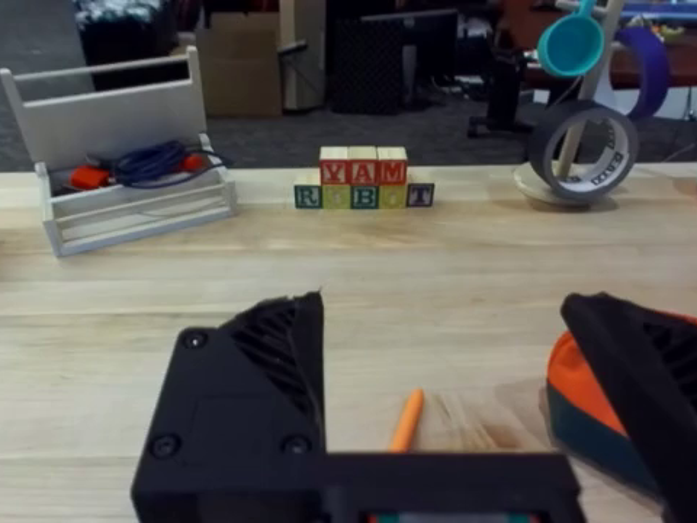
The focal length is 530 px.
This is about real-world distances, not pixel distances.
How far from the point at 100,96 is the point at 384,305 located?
364 mm

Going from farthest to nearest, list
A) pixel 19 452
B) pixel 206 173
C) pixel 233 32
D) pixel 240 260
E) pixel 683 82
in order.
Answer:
pixel 233 32, pixel 683 82, pixel 206 173, pixel 240 260, pixel 19 452

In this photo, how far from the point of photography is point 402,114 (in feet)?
10.82

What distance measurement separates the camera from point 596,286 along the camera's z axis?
1.567 ft

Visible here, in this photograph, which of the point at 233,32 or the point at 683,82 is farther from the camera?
the point at 233,32

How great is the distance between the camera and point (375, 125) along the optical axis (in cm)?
314.3

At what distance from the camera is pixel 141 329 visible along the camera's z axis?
422 millimetres

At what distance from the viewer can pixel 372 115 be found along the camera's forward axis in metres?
3.29

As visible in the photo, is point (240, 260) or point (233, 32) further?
point (233, 32)

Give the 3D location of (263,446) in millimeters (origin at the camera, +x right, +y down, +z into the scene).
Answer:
(-17, 36, 102)

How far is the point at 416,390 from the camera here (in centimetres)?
36.9

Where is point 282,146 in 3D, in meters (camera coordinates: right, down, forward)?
(-0.366, -0.636, 2.906)

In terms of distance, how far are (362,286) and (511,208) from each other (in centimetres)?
21.6

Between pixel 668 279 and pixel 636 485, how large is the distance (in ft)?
0.76

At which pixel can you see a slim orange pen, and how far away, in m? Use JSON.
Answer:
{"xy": [405, 422], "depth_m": 0.345}

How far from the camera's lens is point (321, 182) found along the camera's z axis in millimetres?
562

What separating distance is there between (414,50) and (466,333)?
3.12 meters

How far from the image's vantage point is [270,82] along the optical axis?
10.258 feet
